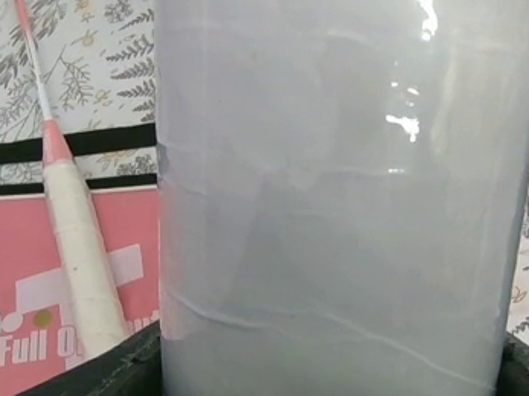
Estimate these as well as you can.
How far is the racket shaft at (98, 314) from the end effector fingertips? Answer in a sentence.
I'd put it at 223 mm.
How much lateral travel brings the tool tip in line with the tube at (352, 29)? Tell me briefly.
For the tube at (352, 29): 4 mm to the right.
